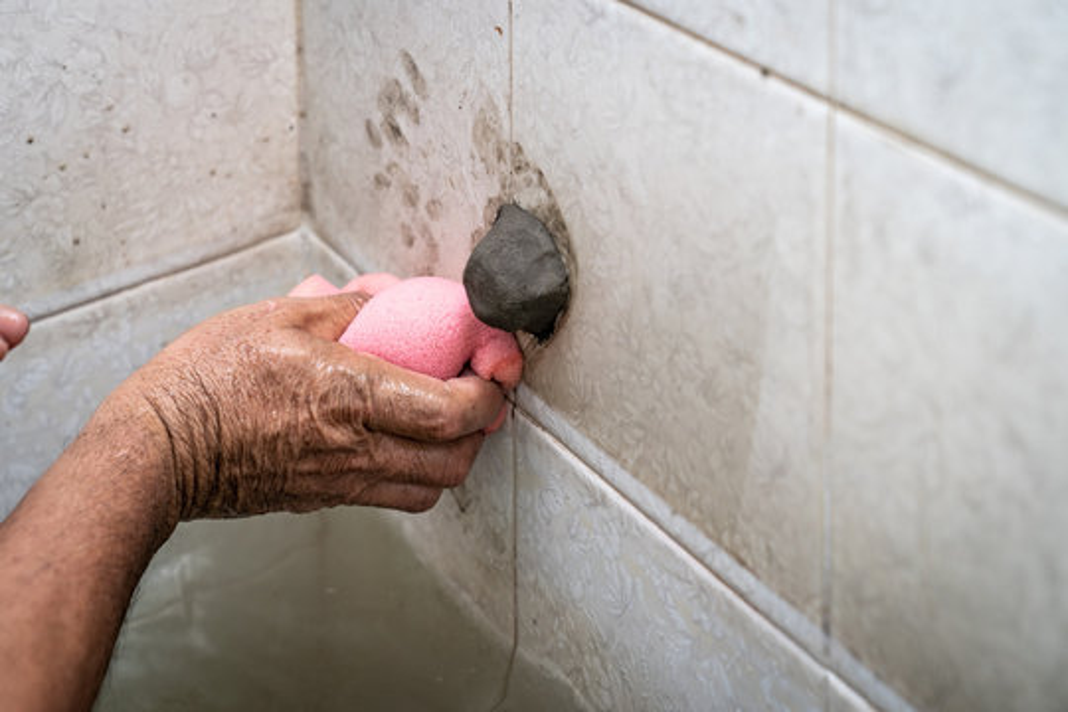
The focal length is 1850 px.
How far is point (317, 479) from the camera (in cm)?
61.5
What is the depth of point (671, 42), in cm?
50.6
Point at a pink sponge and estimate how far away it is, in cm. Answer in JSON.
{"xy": [424, 327], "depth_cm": 59.0}
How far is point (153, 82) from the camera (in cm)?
65.2
